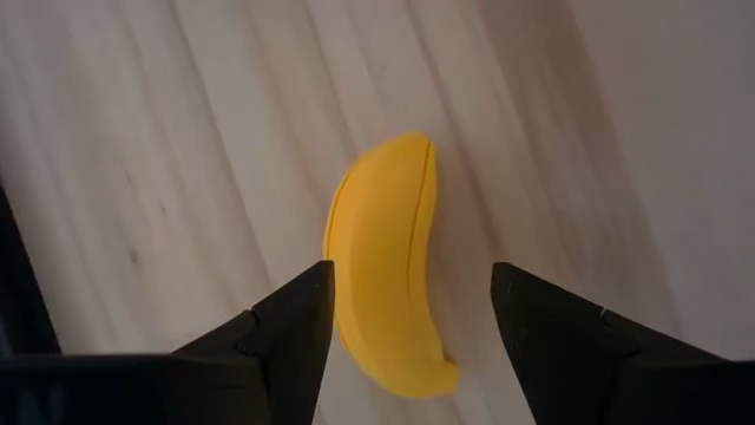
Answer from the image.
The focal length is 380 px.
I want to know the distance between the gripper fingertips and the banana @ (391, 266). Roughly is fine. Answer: 2 centimetres
